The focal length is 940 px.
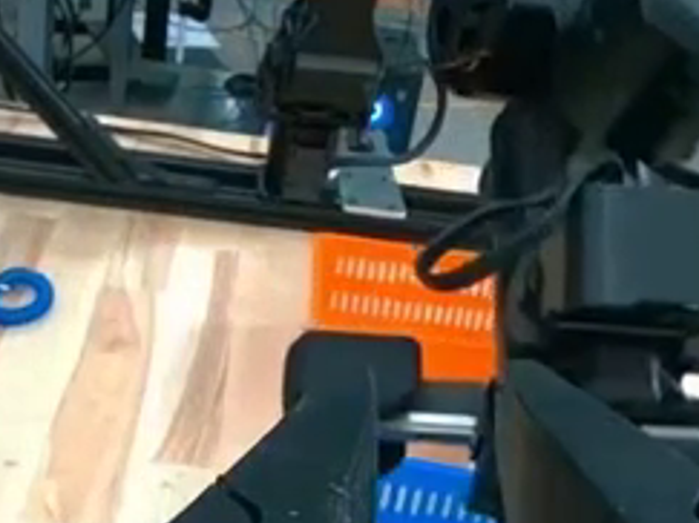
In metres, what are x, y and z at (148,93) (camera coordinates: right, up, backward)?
(-0.540, 0.453, -2.540)

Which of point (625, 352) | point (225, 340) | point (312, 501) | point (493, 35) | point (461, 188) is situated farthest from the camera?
point (461, 188)

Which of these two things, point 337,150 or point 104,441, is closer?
point 104,441

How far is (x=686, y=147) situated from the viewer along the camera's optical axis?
274 mm

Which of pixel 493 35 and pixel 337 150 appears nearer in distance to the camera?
pixel 493 35

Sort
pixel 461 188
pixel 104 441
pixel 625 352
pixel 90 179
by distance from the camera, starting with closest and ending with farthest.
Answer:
pixel 625 352 < pixel 104 441 < pixel 90 179 < pixel 461 188

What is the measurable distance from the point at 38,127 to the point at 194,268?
24.1 cm

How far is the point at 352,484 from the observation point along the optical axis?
0.078 metres

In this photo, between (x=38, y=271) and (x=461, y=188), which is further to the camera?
(x=461, y=188)

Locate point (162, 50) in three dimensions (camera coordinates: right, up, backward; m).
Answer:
(-0.523, 0.593, -2.646)

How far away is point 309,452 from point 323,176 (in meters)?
0.649

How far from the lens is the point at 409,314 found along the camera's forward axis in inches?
24.37

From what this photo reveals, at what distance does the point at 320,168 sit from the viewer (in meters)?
0.718

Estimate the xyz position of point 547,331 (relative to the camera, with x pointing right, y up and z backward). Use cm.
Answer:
(5.7, -2.0, -27.1)

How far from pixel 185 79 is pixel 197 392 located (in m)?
2.180

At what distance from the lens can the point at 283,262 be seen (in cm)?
68.3

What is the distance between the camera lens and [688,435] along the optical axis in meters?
0.265

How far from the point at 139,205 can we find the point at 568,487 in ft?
2.180

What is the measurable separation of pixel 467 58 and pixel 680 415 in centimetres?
14.2

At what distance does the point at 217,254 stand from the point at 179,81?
201.3 cm

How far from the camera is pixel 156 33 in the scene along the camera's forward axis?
2.630 metres

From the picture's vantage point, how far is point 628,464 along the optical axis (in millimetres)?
79

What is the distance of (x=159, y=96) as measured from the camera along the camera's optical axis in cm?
253.3
